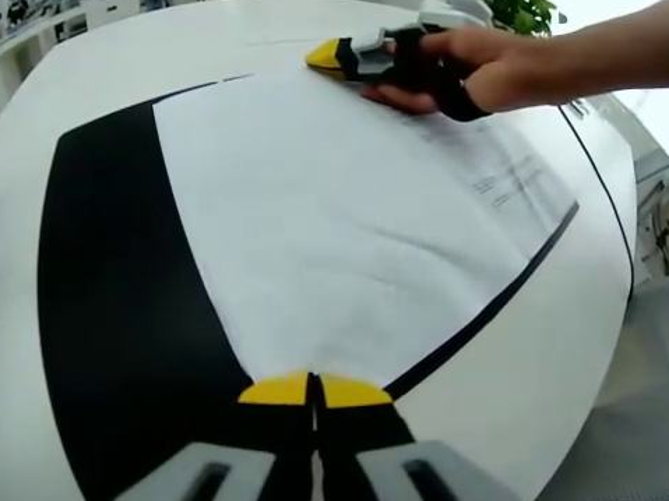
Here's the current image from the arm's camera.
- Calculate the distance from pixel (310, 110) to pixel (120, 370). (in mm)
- Around 238 millimetres, point to point.
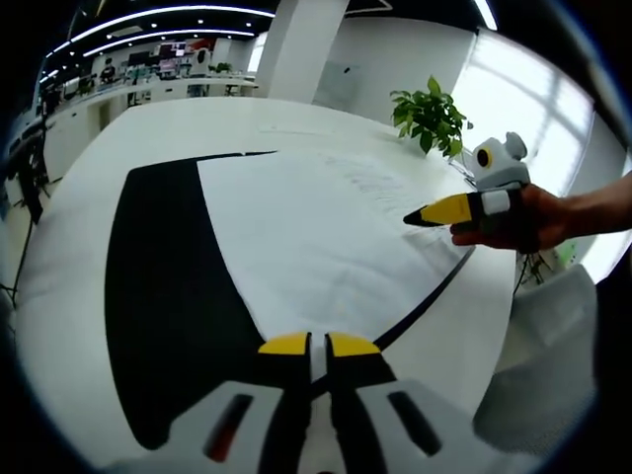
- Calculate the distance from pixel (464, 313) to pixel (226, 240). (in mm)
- Around 259 millimetres, point to point.
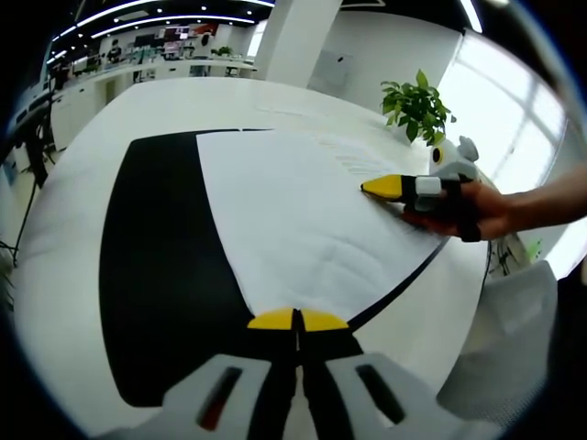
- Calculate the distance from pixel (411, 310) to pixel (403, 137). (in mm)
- Around 845 millimetres, point to point.
